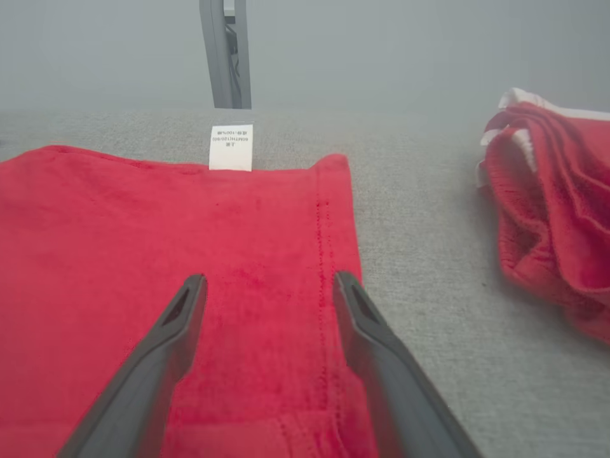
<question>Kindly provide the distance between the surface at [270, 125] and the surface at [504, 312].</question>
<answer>19.9 centimetres</answer>
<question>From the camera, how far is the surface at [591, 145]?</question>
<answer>14.3 centimetres</answer>
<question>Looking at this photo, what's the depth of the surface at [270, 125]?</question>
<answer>25.5 centimetres</answer>
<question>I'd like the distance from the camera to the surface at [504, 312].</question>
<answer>13.5 centimetres</answer>
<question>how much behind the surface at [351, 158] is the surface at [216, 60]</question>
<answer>31.5 centimetres</answer>
